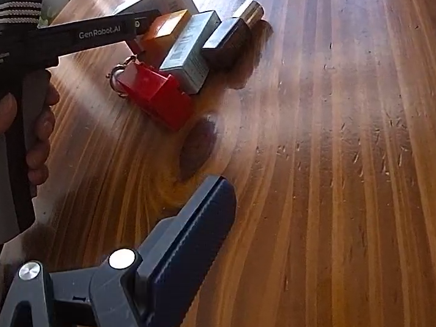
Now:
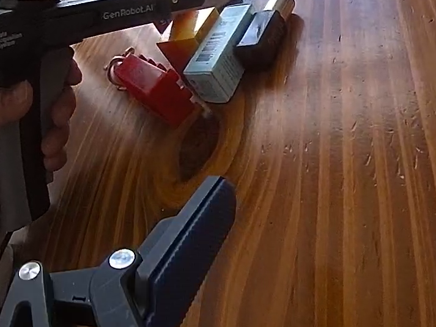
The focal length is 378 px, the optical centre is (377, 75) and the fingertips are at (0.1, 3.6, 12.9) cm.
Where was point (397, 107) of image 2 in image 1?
[384, 110]
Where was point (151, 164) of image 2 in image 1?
[153, 165]
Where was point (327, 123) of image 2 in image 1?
[318, 124]
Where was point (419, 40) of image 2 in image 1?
[405, 47]
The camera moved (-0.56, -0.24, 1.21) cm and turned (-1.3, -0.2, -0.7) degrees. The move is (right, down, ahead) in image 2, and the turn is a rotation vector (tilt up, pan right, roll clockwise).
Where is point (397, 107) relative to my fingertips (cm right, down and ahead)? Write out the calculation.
In image 1: (384, 110)
Lens distortion: small
With the camera's turn undone = (384, 110) rotated by (1.3, 0.2, 0.7) degrees = (385, 101)
Disparity in x = 385 - 397 = -12 px
Pixels from centre = 385 - 377 = 8 px
Depth = (focal length * move right - pixels from centre * move ahead) / disparity = (378 * (-0.56) - 8 * 1.21) / (-12) = (-211.68 - 9.68) / (-12) = -221.36 / (-12) = 18.4 cm
Right of the camera = (x - centre x) * depth / focal length = (397 - 377) * 18.4 / 378 = 1.0 cm
Down from the camera = (y - centre y) * depth / focal length = (107 - 75) * 18.4 / 378 = 1.6 cm
From the fingertips = (right, down, depth) - fingertips = (1.0, 1.6, 18.4) - (0.1, 3.6, 12.9) = (0.9, -2.0, 5.5) cm
Between the fingers? no
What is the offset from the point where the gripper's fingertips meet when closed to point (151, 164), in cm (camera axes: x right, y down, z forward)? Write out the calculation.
In image 1: (153, 165)
Lens distortion: too large to triangulate
Depth ~ 19.2 cm
Right of the camera ~ -13.5 cm
Down from the camera ~ 5.3 cm
From the fingertips = (right, down, depth) - fingertips = (-13.5, 5.3, 19.2) - (0.1, 3.6, 12.9) = (-13.6, 1.7, 6.3) cm
Between the fingers? no
